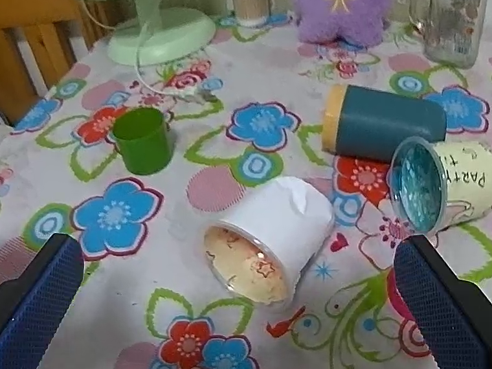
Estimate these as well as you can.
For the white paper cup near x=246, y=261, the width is 6 cm.
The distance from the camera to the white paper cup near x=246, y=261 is 29 cm.
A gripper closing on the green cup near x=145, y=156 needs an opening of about 5 cm.
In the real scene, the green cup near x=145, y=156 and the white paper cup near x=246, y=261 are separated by 14 cm, point to point.
